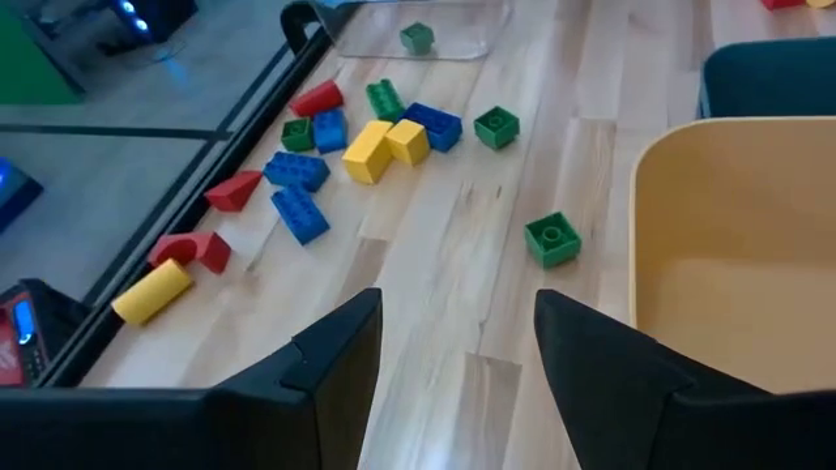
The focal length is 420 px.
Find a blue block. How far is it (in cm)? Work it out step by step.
Location: (306, 222)
Edge pixels: (285, 221), (314, 203)
Size in pixels = sqrt((314 - 285)^2 + (221 - 203)^2) = 34 px
Actual size: about 3.1 cm
Depth = focal length * actual size / size in pixels = 420 * 3.1 / 34 = 38.3 cm
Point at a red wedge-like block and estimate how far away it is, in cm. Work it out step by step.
Location: (320, 99)
Edge pixels: (296, 112), (339, 90)
Size in pixels = sqrt((339 - 296)^2 + (112 - 90)^2) = 48 px
Actual size: about 5.8 cm
Depth = focal length * actual size / size in pixels = 420 * 5.8 / 48 = 50.8 cm
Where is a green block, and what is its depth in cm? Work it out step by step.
Location: (553, 239)
Edge pixels: (529, 249), (575, 231)
Size in pixels = sqrt((575 - 529)^2 + (249 - 231)^2) = 49 px
Actual size: about 3.7 cm
Depth = focal length * actual size / size in pixels = 420 * 3.7 / 49 = 31.7 cm
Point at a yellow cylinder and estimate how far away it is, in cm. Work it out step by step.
Location: (166, 281)
Edge pixels: (141, 280), (163, 307)
Size in pixels = sqrt((163 - 141)^2 + (307 - 280)^2) = 35 px
Actual size: about 3.1 cm
Depth = focal length * actual size / size in pixels = 420 * 3.1 / 35 = 37.2 cm
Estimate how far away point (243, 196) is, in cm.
44.9
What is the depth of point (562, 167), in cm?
38.5
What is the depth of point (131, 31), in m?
2.97
